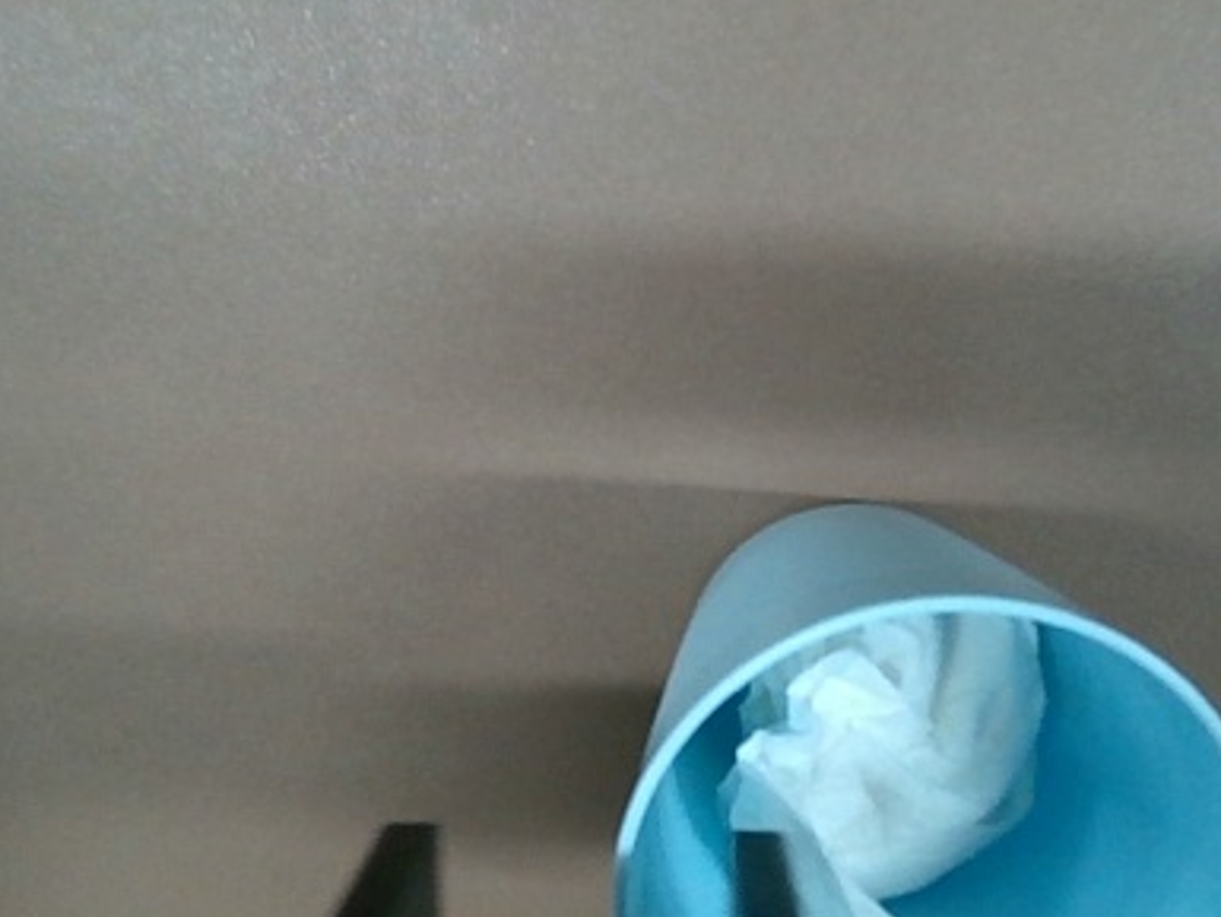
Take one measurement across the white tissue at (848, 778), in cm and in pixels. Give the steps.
Actual size ≈ 4.6 cm
Opposite edges: (736, 766), (1032, 799)
Size in pixels = sqrt((1032 - 736)^2 + (799 - 766)^2) = 298 px
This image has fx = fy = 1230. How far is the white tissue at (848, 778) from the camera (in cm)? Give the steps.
Distance = focal length * actual size / size in pixels = 1230 * 4.6 / 298 = 19.0 cm
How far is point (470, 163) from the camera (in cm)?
20.1
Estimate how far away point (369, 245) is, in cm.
20.4
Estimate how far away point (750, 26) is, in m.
0.196
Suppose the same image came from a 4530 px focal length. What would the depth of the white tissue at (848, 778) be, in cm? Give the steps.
Distance = focal length * actual size / size in pixels = 4530 * 4.6 / 298 = 69.9 cm
